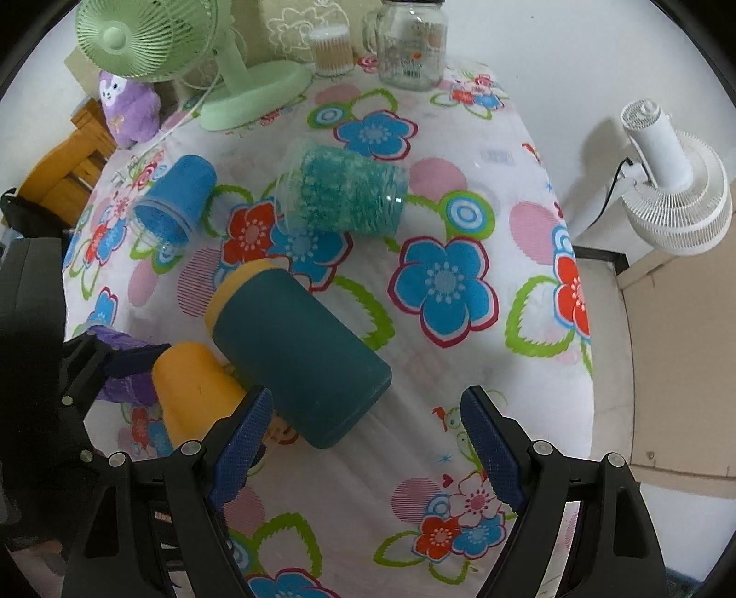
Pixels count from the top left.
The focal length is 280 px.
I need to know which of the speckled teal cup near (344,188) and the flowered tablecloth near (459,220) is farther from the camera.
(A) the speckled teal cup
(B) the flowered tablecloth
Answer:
(B) the flowered tablecloth
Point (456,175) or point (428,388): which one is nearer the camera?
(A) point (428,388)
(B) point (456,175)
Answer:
(A) point (428,388)
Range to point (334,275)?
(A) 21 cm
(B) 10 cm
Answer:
(A) 21 cm
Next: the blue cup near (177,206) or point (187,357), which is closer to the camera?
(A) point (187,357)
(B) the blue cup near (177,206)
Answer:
(A) point (187,357)
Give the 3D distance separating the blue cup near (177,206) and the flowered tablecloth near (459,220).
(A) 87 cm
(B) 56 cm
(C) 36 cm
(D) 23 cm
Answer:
(D) 23 cm
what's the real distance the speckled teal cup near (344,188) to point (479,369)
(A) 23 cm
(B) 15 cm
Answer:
(B) 15 cm
